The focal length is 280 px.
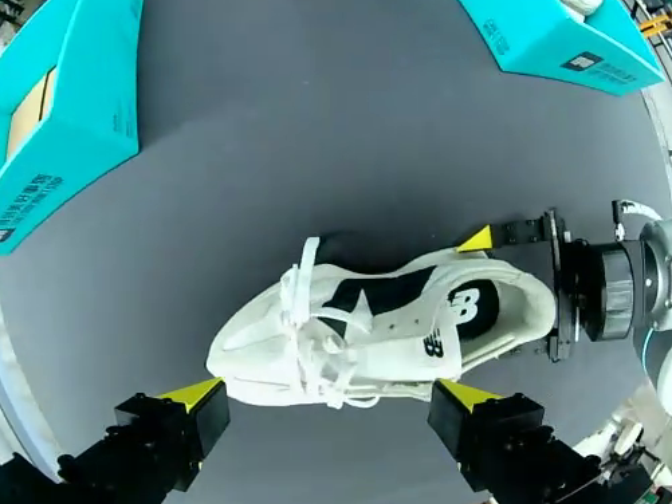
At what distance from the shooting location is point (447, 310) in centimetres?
16.9

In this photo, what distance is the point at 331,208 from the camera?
0.849 feet

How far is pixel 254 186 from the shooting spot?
0.254m

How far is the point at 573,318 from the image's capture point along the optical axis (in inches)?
6.80

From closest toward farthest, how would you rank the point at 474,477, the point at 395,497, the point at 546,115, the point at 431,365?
the point at 474,477 → the point at 431,365 → the point at 546,115 → the point at 395,497

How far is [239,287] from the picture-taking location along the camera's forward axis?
0.849 ft

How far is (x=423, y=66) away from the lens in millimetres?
252

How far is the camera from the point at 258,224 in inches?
10.09

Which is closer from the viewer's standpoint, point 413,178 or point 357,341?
point 357,341

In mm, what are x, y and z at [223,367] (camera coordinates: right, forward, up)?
(-92, 204, -93)

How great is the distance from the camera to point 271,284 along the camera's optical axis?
0.261 m

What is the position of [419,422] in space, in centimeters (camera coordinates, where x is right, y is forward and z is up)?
(9.9, 27.9, -19.8)

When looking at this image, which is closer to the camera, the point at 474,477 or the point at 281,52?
the point at 474,477

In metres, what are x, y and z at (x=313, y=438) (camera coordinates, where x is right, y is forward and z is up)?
(-0.026, 0.274, -0.214)

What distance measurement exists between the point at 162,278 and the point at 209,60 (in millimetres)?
244

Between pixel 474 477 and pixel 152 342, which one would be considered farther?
pixel 152 342

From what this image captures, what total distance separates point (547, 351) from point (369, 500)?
318mm

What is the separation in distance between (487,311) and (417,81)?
0.242 m

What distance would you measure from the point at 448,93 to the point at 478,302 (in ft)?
0.719

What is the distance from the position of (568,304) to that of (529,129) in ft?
0.705

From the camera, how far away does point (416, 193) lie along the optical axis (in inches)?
10.29

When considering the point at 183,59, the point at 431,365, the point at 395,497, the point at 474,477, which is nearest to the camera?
the point at 474,477

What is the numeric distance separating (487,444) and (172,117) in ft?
1.143
